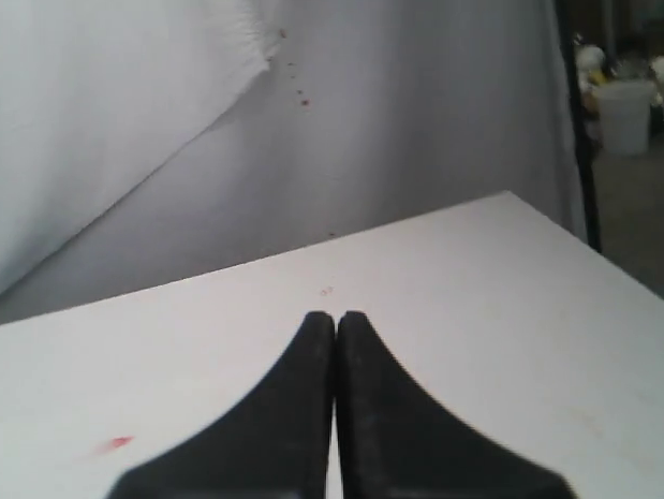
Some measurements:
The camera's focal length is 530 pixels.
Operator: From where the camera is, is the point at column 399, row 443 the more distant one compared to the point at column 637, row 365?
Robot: no
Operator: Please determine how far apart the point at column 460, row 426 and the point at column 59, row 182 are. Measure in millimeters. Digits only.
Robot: 677
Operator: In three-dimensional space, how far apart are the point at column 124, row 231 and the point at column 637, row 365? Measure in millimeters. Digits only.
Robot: 587
